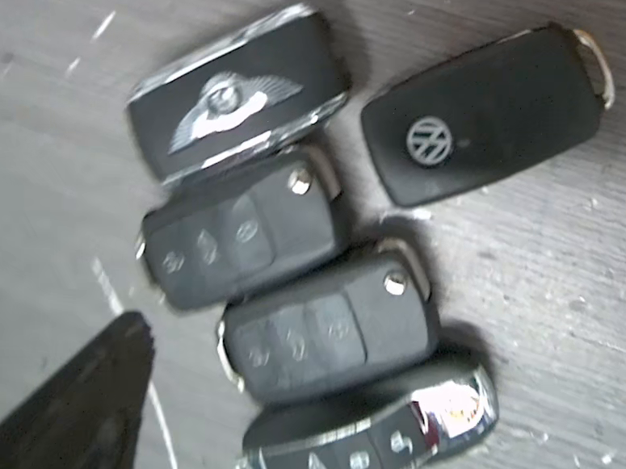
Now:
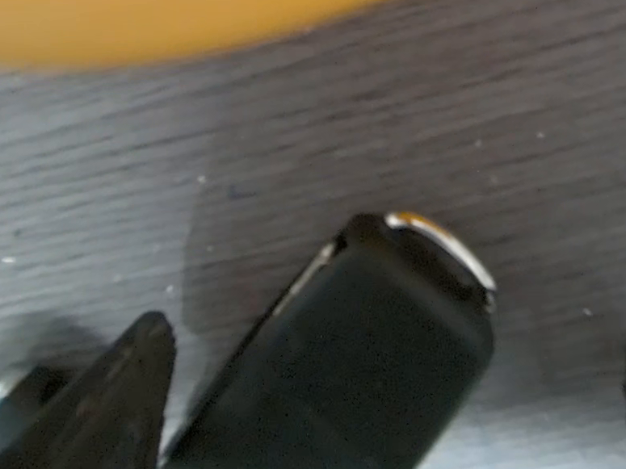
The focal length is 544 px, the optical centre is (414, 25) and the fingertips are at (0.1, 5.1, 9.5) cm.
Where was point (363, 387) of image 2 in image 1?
[524, 106]
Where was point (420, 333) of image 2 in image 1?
[570, 95]
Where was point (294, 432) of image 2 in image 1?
[474, 109]
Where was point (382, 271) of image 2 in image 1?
[561, 53]
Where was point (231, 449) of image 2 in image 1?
[432, 101]
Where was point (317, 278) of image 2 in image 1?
[522, 38]
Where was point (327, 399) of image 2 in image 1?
[504, 101]
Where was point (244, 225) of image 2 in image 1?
out of view
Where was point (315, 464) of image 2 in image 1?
[477, 132]
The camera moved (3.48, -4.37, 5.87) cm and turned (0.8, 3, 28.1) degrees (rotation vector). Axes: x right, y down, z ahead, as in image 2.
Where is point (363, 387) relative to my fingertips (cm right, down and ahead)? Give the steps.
In image 1: (524, 106)
Lens distortion: small
Corrected for the turn = (524, 106) rotated by (-0.8, -3, -28.1) degrees = (523, 59)
Parallax in y = 59 − 387 = -328 px
Pixels from centre = 59 − 25 = 34 px
Depth = (focal length × move down − pixels from centre × move ahead) ÷ parallax = (544 × (-4.37) − 34 × 5.87) ÷ (-328) = (-2377.28 − 199.58) ÷ (-328) = -2576.86 ÷ (-328) = 7.9 cm
Right of the camera ≈ -0.7 cm
Down from the camera ≈ 4.9 cm
From the fingertips = (right, down, depth) − fingertips = (-0.7, 4.9, 7.9) − (0.1, 5.1, 9.5) = (-0.8, -0.2, -1.6) cm
Is that point where the fingertips would close? yes
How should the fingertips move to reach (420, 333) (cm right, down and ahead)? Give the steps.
In image 1: (570, 95)
Lens distortion: small
Corrected for the turn = (570, 95) rotated by (-0.8, -3, -28.1) degrees = (557, 27)
Parallax in y = 27 − 333 = -306 px
Pixels from centre = 27 − 25 = 2 px
Depth = (focal length × move down − pixels from centre × move ahead) ÷ parallax = (544 × (-4.37) − 2 × 5.87) ÷ (-306) = (-2377.28 − 11.74) ÷ (-306) = -2389.02 ÷ (-306) = 7.8 cm
Right of the camera ≈ 0.1 cm
Down from the camera ≈ 4.1 cm
From the fingertips = (right, down, depth) − fingertips = (0.1, 4.1, 7.8) − (0.1, 5.1, 9.5) = (0.0, -1.0, -1.7) cm
Is that point where the fingertips would close? maybe
